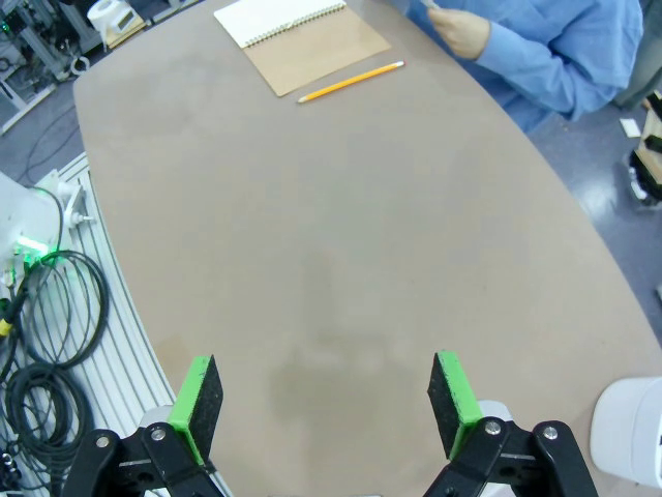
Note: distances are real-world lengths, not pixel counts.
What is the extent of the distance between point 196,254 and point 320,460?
0.29 meters

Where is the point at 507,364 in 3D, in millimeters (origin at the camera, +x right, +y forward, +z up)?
(212, 407, -129)

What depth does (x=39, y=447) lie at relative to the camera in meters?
0.48

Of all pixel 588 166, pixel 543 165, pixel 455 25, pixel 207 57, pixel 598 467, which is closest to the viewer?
pixel 598 467

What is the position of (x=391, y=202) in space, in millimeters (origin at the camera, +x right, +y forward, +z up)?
(76, 466, 69)

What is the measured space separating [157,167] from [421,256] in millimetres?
387

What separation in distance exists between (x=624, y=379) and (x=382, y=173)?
44.4cm

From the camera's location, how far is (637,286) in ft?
4.25

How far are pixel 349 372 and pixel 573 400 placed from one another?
0.975 ft

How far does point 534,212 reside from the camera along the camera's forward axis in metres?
0.46

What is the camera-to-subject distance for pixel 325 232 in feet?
1.50

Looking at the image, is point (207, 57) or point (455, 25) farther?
point (207, 57)

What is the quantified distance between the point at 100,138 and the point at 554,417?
2.578 ft

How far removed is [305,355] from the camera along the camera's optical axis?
0.42m

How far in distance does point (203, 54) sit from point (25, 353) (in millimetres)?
661

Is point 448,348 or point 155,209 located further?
point 155,209

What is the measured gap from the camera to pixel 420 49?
21.29 inches

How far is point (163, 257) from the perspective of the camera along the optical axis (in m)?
0.46

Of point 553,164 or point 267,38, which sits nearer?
point 267,38

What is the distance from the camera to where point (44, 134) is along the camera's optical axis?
5.444ft

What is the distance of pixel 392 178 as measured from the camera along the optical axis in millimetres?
476

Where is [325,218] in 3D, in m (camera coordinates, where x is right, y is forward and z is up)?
(-0.007, 0.464, 0.048)

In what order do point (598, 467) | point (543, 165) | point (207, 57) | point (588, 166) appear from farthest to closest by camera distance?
point (588, 166) > point (207, 57) > point (543, 165) > point (598, 467)
